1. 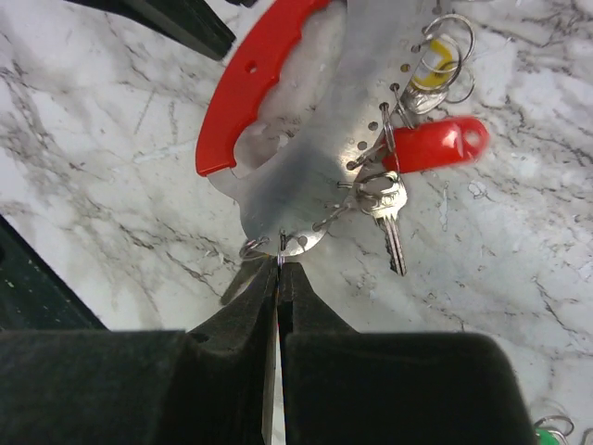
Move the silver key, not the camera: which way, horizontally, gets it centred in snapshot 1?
left
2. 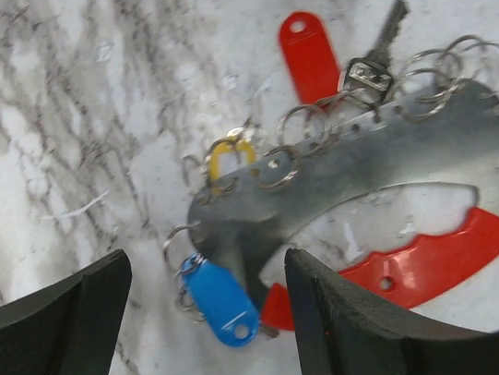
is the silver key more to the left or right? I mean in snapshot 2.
right
